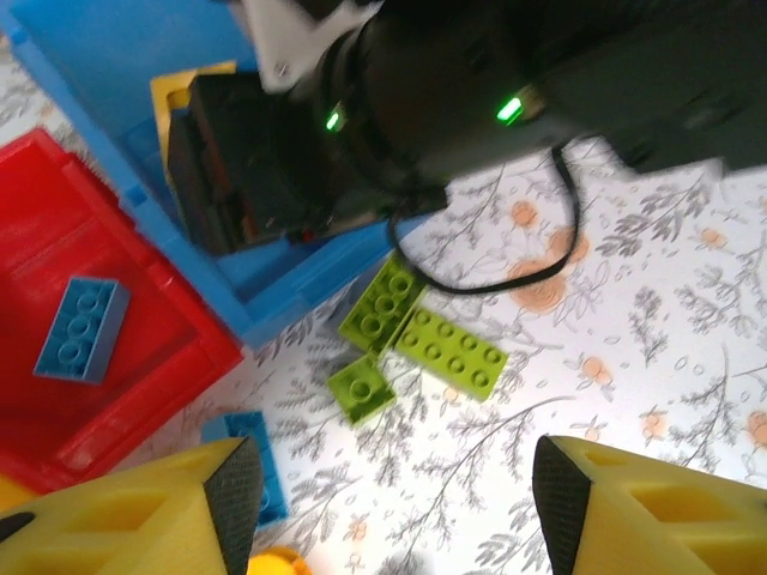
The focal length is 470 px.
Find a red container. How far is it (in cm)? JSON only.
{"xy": [133, 397], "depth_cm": 25.1}
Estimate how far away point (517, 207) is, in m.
0.345
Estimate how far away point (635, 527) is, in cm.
5.8
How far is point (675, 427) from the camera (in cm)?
28.7
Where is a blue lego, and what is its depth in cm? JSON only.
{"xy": [83, 327], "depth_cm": 29.3}
